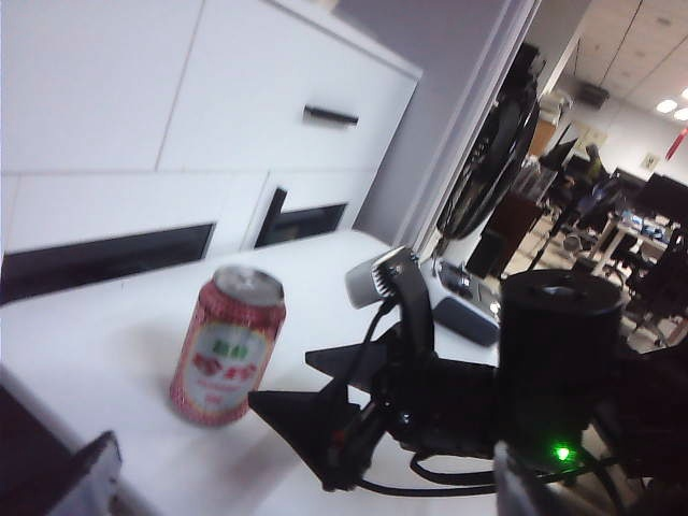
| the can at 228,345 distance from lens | 0.335 m |
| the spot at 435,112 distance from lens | 0.914 m |
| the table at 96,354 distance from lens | 0.393 m |
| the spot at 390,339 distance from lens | 0.347 m |
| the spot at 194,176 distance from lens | 0.530 m |
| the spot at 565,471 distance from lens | 0.263 m |
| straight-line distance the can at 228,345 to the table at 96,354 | 0.135 m |
